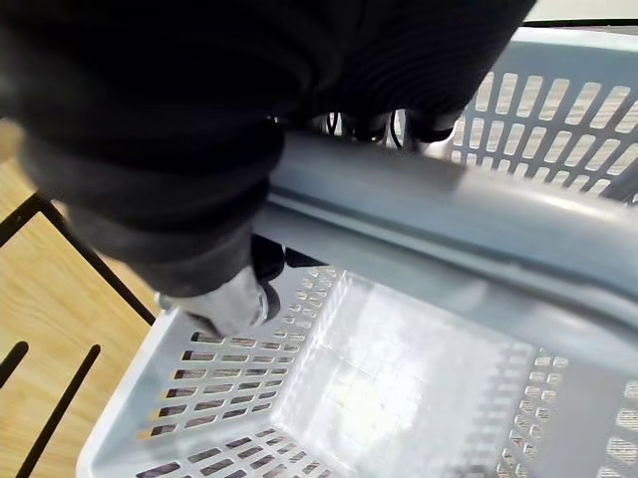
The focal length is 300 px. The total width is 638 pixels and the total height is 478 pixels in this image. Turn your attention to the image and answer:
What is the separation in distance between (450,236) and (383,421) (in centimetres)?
28.8

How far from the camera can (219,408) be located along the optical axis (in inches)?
9.94

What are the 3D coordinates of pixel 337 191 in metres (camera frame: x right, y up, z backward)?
(0.006, 0.013, -0.066)

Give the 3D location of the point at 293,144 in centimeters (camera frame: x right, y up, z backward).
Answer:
(-0.4, 2.4, -6.8)

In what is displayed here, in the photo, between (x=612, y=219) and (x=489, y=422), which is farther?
(x=489, y=422)

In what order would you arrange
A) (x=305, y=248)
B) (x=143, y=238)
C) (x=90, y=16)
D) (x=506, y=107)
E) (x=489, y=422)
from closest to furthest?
(x=90, y=16)
(x=143, y=238)
(x=305, y=248)
(x=506, y=107)
(x=489, y=422)

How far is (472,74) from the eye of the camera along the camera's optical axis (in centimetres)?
6.5

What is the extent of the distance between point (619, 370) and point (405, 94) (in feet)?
0.25

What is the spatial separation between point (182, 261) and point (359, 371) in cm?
28.9

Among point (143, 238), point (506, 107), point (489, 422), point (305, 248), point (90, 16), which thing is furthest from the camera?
point (489, 422)

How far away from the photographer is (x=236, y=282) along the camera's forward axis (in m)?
0.08

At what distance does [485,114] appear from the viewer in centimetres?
20.0

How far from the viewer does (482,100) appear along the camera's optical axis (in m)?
0.19

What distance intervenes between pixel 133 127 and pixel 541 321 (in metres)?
0.08

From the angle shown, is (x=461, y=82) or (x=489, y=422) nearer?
(x=461, y=82)

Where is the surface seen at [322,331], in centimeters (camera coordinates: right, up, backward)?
(1.3, -8.9, -33.5)

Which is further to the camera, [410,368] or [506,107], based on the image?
[410,368]

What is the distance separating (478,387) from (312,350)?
0.16 m

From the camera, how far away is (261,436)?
28.7cm

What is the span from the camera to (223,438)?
0.848ft

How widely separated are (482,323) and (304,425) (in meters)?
0.30

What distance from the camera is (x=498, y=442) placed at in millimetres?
257

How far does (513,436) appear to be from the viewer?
0.820 ft
